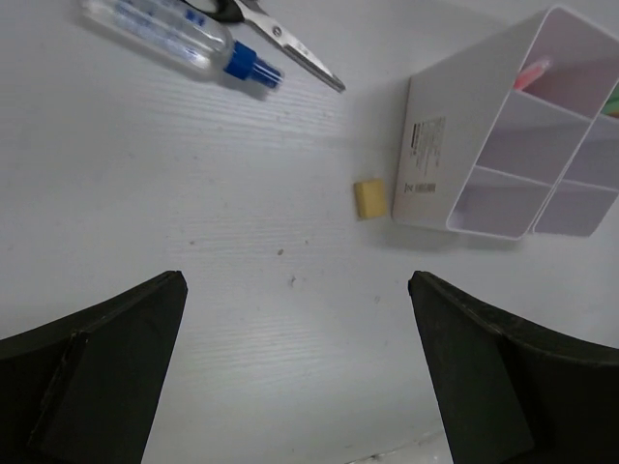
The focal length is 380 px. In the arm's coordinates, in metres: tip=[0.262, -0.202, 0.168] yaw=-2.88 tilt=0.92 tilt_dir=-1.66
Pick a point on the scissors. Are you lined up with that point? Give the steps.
Scissors: pixel (224, 14)
Where the gripper would land if lowered vertically: (220, 249)
Offset right in the picture ≈ 0.002 m
Offset up in the picture ≈ 0.171 m
Picture right, in the arm's axes = (cos(yaw), sin(yaw)) = (cos(-2.88), sin(-2.88)) = (-0.966, -0.259)
Picture up, in the arm's axes = (-sin(yaw), cos(yaw)) = (0.259, -0.966)
Move = offset right * picture right + offset up * picture up = 0.002 * (-0.966, -0.259) + 0.171 * (0.259, -0.966) = (0.042, -0.166) m
New position = tip + move = (0.262, -0.202) + (0.042, -0.166) = (0.304, -0.368) m
Distance to move = sqrt(0.042^2 + (-0.166)^2) = 0.171 m
Lined up (within 0.02 m)? 0.171 >= 0.02, so no
